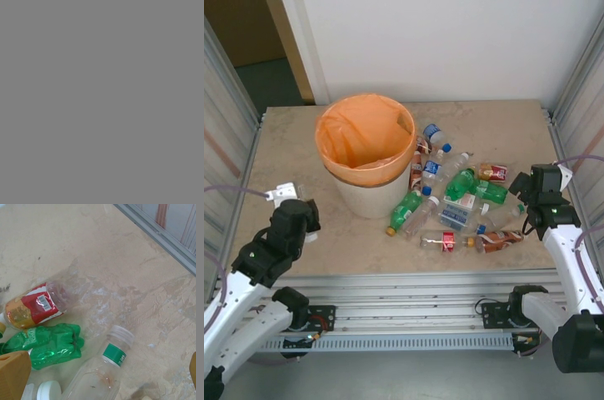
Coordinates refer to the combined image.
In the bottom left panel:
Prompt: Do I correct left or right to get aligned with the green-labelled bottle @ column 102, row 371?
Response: left

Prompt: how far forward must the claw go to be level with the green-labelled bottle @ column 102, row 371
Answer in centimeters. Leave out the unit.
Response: 7.4

